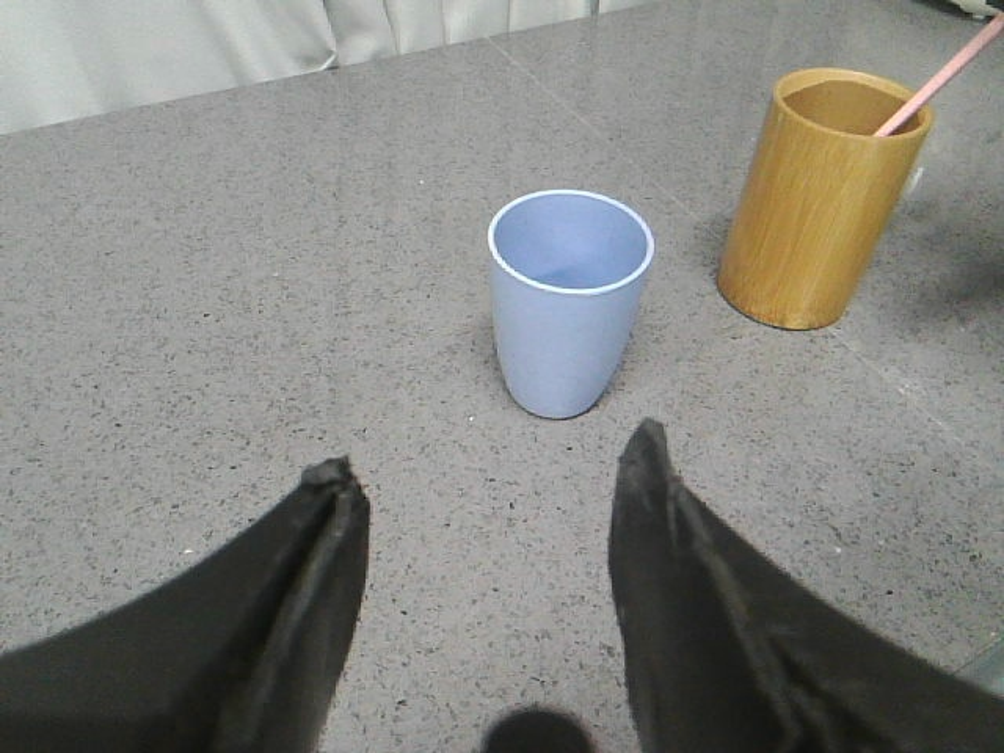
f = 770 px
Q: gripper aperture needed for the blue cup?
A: 6.8 cm.
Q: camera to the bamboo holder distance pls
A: 40.5 cm.
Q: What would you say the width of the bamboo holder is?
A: 7.7 cm.
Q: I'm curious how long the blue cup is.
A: 11.9 cm.
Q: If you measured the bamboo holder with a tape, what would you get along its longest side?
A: 14.9 cm.
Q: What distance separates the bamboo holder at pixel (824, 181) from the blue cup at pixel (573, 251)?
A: 13.5 cm.
